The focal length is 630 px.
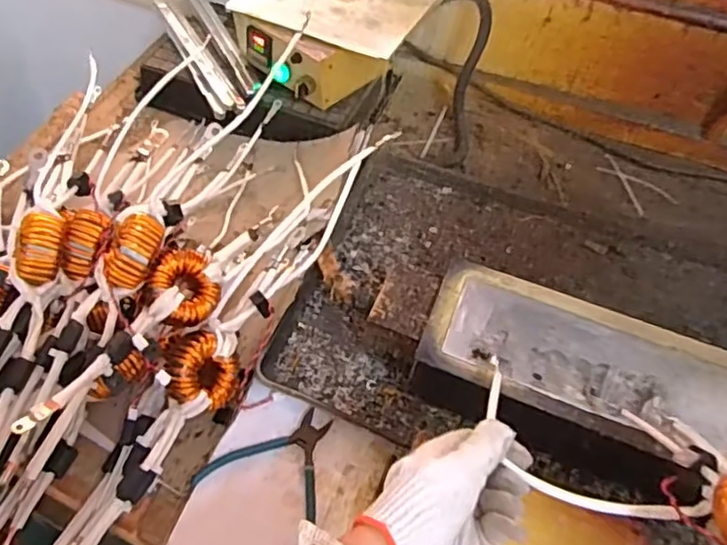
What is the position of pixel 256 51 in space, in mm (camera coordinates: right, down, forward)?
(-160, -327, 910)

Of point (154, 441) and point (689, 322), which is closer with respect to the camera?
point (154, 441)

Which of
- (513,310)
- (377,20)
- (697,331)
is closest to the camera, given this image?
(513,310)

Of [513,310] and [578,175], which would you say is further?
[578,175]

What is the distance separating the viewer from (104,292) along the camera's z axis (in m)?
0.587

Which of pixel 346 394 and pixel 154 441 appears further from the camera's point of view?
pixel 346 394

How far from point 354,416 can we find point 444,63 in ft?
2.083

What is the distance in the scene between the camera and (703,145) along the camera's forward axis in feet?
3.275

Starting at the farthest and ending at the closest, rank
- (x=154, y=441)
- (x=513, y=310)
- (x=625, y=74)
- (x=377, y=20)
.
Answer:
(x=625, y=74), (x=377, y=20), (x=513, y=310), (x=154, y=441)

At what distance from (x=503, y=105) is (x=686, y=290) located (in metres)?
0.381

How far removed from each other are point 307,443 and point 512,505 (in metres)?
0.246

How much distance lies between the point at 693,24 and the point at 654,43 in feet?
0.180

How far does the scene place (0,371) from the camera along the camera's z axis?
550 millimetres

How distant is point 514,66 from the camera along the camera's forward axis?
101.8cm

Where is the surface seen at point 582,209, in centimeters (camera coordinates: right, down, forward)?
(28.3, -8.5, 90.2)

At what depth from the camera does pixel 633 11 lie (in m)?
0.909

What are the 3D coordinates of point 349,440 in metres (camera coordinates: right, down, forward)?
(-0.018, 0.170, 0.649)

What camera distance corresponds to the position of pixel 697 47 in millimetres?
923

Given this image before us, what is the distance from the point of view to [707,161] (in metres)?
1.006

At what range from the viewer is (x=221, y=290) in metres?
0.654

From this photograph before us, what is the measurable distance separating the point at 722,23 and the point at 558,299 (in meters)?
0.456

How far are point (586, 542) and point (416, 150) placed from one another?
0.568 metres

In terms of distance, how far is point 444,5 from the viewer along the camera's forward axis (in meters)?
0.982
